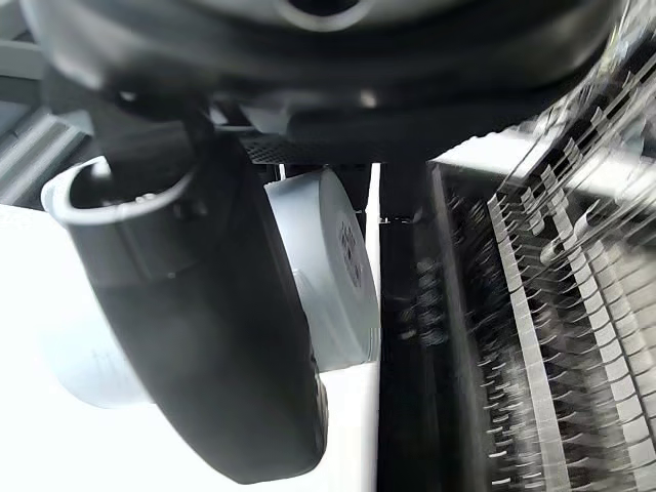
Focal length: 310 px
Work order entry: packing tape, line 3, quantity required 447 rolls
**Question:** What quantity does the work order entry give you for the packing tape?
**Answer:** 447 rolls

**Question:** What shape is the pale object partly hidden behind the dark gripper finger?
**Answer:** It looks like a short, thick disc or roll with a rounded edge.

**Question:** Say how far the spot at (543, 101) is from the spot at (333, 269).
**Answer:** ~5.9 centimetres

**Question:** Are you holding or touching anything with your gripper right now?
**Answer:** A pale rounded object sits right beside my dark finger, but I can't tell from this view whether I'm actually gripping it.

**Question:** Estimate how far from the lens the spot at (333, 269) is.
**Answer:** Approximately 8.7 centimetres.

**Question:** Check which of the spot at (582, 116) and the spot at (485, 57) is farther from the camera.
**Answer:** The spot at (582, 116) lies farther out.

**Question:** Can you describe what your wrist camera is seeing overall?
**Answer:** Dark gripper parts fill much of the top and left of the view, with a pale rounded object behind them over a bright white surface. A dark vertical strip runs down the middle, and on the right there are rows of slatted, rack-like metal strips, some of them blurry.

